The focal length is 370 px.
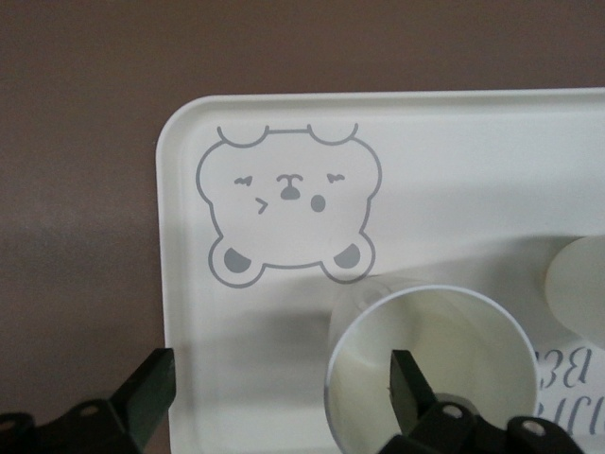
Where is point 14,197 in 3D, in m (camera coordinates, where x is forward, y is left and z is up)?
(0.205, 0.164, 0.019)

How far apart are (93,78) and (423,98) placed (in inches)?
7.25

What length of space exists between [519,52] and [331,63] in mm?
108

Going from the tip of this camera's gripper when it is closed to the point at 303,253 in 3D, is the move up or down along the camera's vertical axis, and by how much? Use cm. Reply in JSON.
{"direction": "up", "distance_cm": 5.0}

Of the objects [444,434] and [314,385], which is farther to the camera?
[314,385]

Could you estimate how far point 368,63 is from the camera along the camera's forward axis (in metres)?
0.206

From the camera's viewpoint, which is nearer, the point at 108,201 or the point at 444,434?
the point at 444,434

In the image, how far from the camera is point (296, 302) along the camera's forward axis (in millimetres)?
208

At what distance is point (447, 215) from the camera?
0.684ft

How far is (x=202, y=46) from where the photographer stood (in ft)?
0.670

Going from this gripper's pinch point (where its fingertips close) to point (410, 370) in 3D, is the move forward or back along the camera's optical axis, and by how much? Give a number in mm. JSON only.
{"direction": "back", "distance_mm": 34}

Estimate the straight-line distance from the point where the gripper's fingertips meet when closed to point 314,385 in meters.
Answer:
0.055

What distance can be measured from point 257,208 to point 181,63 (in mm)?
92

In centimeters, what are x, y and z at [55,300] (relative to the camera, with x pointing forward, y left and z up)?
(20.7, 14.3, -3.9)

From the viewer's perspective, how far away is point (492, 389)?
15.7 centimetres

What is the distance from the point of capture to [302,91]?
0.206m

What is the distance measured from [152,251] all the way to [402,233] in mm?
142

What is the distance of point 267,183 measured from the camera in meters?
0.205

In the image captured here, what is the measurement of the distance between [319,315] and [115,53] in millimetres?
187

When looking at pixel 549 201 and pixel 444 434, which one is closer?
pixel 444 434

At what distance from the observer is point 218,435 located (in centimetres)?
20.9

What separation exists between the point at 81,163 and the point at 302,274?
14.0 cm

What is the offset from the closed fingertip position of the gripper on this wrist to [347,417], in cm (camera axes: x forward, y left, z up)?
(-0.5, -2.9, -1.9)

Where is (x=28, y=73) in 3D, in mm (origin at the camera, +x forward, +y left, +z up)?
(202, 154, 88)

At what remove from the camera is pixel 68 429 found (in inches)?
3.82
